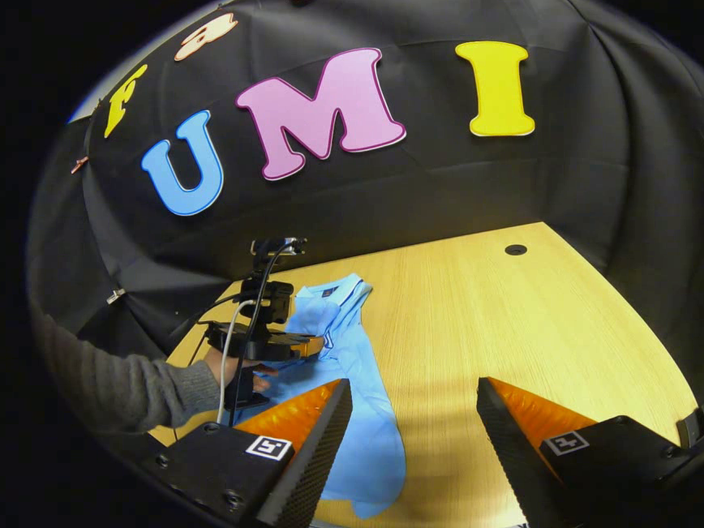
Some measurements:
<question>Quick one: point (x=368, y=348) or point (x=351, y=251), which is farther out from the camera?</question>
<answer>point (x=351, y=251)</answer>
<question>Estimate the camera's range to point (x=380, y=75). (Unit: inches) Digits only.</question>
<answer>16.8</answer>
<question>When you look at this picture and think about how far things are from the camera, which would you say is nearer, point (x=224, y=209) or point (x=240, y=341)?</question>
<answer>point (x=240, y=341)</answer>
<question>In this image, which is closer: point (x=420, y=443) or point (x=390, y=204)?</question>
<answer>point (x=420, y=443)</answer>
